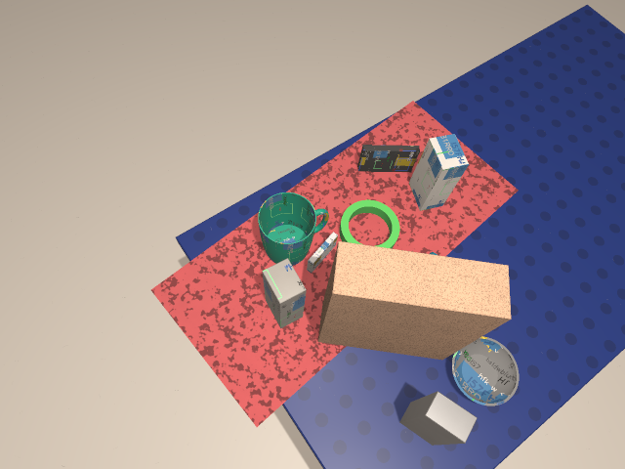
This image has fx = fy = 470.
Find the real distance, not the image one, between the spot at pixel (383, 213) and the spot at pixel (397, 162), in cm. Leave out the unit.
10.3
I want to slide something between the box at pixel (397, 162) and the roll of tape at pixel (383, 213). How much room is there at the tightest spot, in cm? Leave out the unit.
7.4
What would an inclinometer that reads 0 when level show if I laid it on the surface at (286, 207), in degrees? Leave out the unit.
87
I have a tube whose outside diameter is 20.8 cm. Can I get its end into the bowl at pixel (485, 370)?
No
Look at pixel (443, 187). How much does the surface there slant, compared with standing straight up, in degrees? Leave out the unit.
0
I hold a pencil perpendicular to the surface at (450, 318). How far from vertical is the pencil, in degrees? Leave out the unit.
90
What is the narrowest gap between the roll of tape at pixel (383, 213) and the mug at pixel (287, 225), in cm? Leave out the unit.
3.1
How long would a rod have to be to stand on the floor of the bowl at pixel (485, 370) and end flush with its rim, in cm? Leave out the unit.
2.3
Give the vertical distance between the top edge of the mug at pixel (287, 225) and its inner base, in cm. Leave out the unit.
10.0
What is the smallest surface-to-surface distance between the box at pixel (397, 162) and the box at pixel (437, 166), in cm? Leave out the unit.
2.1
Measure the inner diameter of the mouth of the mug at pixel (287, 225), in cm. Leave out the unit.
8.6
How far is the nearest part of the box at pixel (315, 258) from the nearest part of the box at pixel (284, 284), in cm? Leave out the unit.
4.7
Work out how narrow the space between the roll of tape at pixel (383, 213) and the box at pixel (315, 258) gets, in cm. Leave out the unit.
1.4
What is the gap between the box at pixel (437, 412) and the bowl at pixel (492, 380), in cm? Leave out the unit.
4.8
